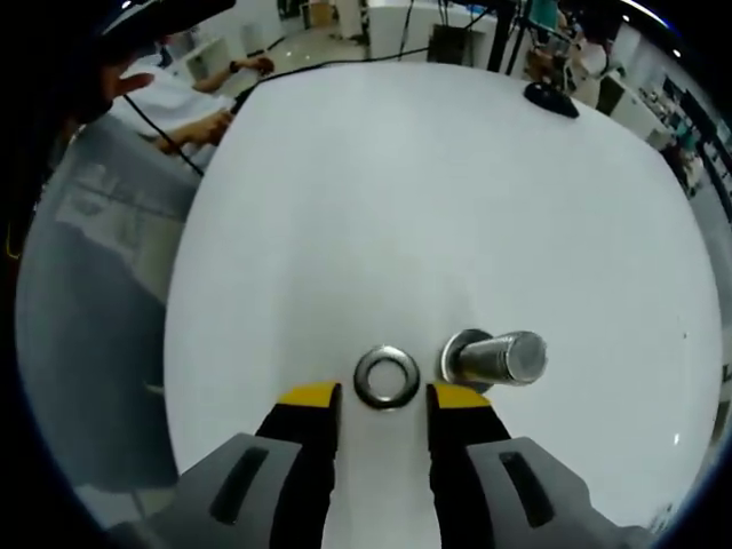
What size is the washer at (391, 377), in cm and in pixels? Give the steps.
Physical size ≈ 3.5 cm
Opposite edges: (353, 377), (419, 377)
Size in pixels = 419 - 353 = 66 px
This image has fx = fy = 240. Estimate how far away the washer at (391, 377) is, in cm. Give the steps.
Depth = focal length · physical size / size in pixels = 240 · 3.5 / 66 = 12.7 cm
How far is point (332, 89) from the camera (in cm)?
23.0
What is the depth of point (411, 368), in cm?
12.4
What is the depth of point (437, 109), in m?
0.205
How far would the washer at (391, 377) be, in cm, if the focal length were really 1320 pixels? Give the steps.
Depth = focal length · physical size / size in pixels = 1320 · 3.5 / 66 = 70.0 cm
